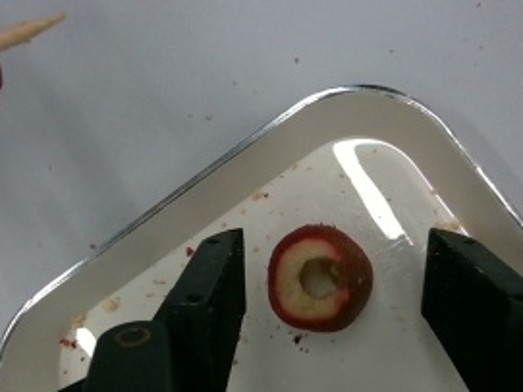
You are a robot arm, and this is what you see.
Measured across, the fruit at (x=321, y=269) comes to 0.03 meters.
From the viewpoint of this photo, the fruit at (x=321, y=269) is 0.11 meters away.
